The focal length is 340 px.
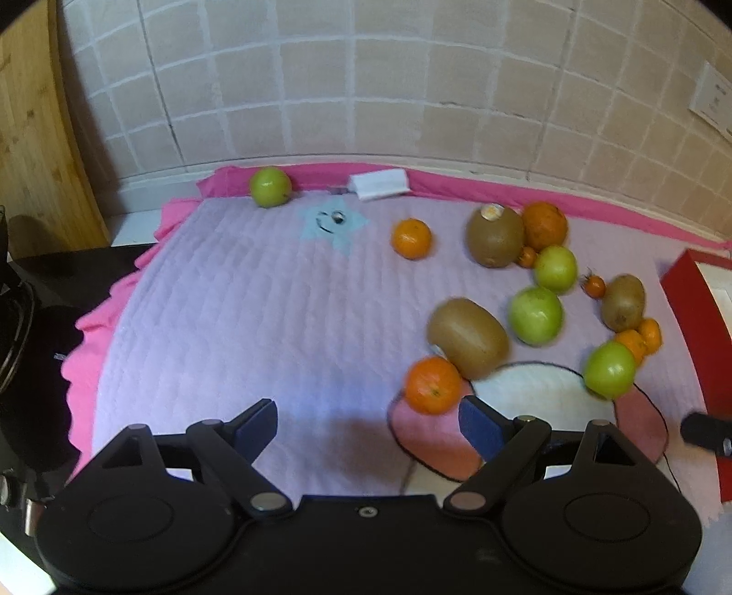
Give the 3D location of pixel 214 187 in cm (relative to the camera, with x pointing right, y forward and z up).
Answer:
(-19.4, 37.6, 16.5)

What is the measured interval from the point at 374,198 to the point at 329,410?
240 mm

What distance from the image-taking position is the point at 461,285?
30.9 centimetres

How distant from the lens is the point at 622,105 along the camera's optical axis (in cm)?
26.5

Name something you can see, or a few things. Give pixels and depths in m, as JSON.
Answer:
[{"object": "mat", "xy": [238, 311], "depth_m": 0.232}]

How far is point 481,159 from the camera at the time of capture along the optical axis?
37.1cm

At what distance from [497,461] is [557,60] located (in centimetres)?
39.3

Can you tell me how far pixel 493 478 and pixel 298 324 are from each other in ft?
0.646

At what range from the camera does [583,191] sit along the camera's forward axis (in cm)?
38.3

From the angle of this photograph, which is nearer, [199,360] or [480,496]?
[480,496]

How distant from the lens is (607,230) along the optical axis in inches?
14.31

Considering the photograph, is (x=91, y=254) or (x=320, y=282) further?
(x=91, y=254)

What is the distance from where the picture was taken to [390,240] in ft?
1.086

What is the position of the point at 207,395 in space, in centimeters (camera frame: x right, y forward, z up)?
(-10.1, 19.3, -4.7)

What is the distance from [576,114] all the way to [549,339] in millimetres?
276

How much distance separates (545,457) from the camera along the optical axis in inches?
3.32

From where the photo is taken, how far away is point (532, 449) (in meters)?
0.076

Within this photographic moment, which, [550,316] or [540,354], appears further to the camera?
[540,354]
